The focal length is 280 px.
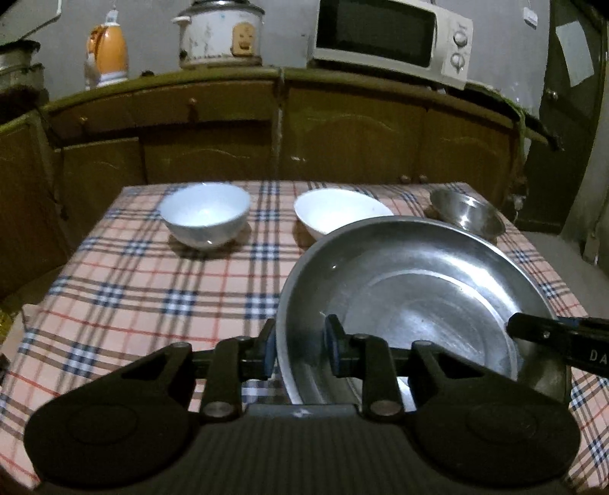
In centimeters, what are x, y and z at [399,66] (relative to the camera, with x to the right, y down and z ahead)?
(26.5, -53.4, 62.1)

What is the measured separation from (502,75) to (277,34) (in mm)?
1073

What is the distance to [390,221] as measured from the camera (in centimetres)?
22.0

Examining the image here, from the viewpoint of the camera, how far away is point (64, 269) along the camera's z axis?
1.046 feet

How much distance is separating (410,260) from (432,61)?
0.732m

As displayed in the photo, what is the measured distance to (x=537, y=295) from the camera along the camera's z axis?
176mm

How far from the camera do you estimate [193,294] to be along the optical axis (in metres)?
0.331

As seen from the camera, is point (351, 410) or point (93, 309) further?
point (93, 309)

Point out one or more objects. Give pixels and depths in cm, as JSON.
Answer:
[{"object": "checked desk", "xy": [125, 289], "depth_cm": 31.9}, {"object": "steel plate", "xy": [415, 304], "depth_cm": 20.7}]

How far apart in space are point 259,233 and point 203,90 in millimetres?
422

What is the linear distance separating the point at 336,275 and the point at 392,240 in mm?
61

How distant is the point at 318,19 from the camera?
0.544 m

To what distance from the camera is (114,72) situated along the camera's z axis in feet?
1.976

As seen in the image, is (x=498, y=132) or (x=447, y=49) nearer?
(x=447, y=49)

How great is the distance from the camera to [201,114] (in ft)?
1.983

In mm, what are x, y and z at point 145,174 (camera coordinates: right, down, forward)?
(-461, -248, 710)

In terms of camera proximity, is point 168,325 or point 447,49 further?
point 447,49

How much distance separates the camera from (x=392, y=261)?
0.223 meters
